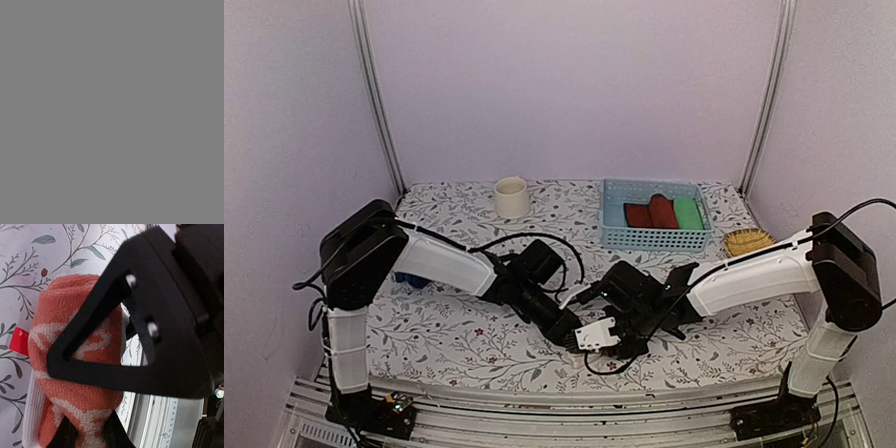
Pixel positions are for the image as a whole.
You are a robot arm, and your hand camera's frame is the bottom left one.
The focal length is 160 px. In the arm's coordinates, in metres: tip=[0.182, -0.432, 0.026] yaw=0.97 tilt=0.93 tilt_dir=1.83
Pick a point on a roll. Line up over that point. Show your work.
Roll: at (78, 406)
Where the gripper would land: (68, 406)
Error right in the picture: about -0.022 m (as if seen from straight overhead; perspective puts the point's pixel right of the landing spot)
Error up in the picture: about 0.012 m
Picture right, in the arm's axes = (cos(yaw), sin(yaw)) = (cos(0.97), sin(0.97)) = (0.565, 0.825)
Picture up, in the arm's axes = (-sin(yaw), cos(yaw)) = (-0.825, 0.565)
Move = error right * picture right + error up * picture up = -0.022 * (0.565, 0.825) + 0.012 * (-0.825, 0.565) = (-0.022, -0.011) m
Target = tip + move = (0.182, -0.432) + (-0.022, -0.011) = (0.160, -0.443) m
Length of the move = sqrt((-0.022)^2 + (-0.011)^2) = 0.025 m
Already lined up (within 0.02 m)? 0.025 >= 0.02, so no
